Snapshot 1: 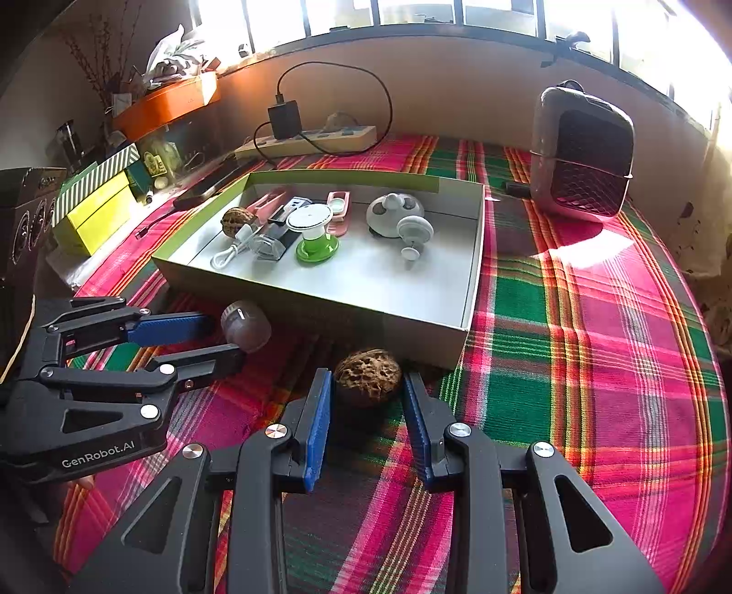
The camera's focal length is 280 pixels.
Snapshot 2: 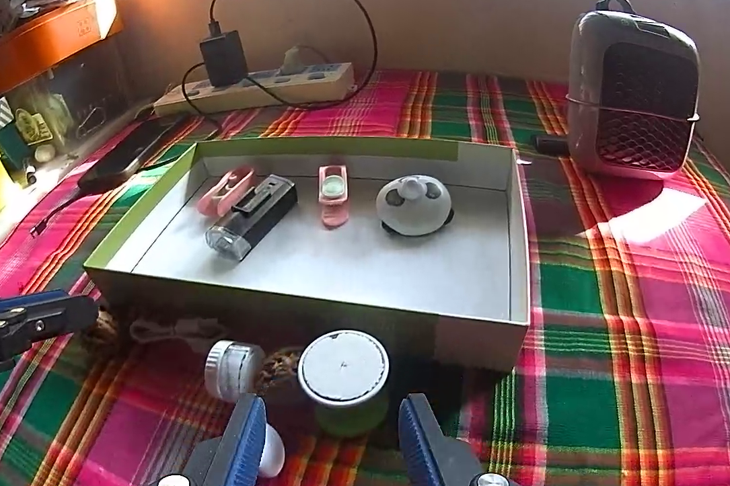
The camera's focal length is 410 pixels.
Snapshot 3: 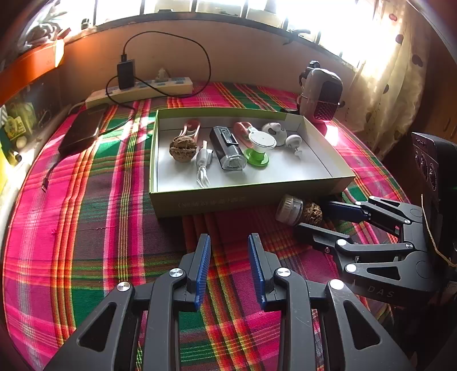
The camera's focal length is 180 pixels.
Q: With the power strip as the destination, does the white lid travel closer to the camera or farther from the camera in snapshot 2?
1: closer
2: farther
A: 2
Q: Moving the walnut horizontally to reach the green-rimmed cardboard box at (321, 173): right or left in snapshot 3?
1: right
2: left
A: 1
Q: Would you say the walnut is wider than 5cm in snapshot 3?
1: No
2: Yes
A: 1
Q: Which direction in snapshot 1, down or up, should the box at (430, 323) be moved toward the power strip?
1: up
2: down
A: 1
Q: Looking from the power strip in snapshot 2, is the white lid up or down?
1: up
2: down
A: 2
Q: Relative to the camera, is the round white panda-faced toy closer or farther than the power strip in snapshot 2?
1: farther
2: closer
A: 2
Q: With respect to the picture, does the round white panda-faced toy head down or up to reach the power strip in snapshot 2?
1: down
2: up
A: 2
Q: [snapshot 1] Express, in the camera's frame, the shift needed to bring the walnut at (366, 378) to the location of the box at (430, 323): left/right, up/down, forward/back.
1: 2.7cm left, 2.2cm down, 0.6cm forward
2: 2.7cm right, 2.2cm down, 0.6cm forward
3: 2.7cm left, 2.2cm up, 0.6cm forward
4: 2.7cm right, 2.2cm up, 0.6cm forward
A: 4
